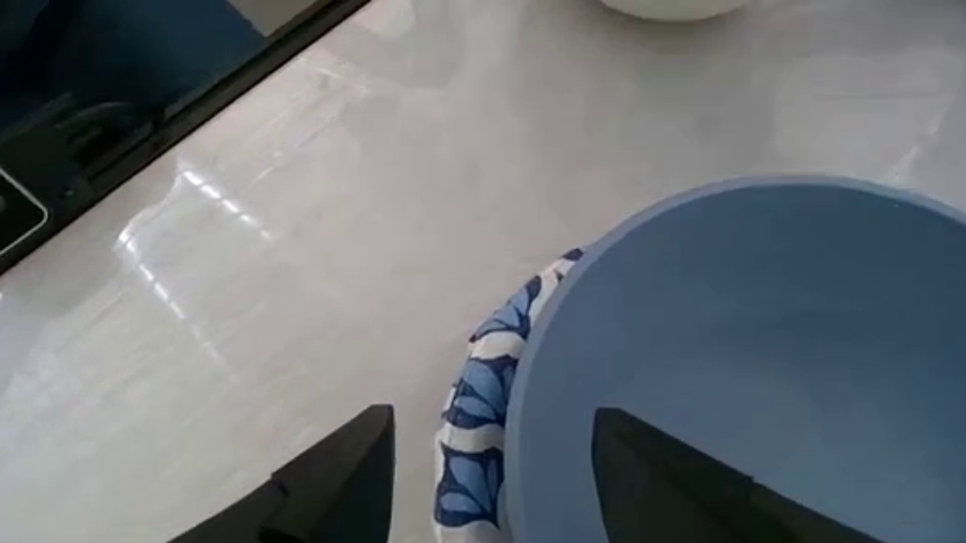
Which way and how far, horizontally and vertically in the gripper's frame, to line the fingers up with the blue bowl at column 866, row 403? Move 12.6cm right and 3.1cm down.
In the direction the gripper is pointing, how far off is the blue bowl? Approximately 7.2cm.
